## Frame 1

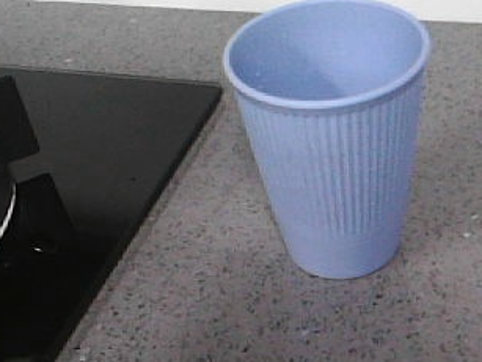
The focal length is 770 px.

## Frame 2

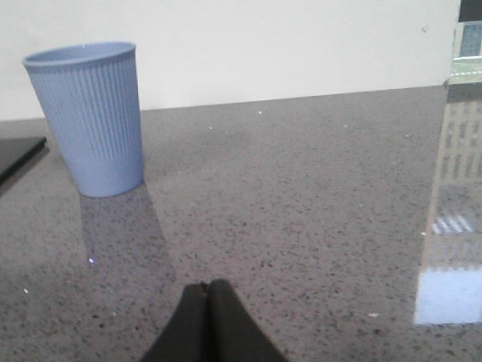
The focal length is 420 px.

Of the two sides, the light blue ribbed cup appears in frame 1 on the right.
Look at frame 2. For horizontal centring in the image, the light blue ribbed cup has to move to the right.
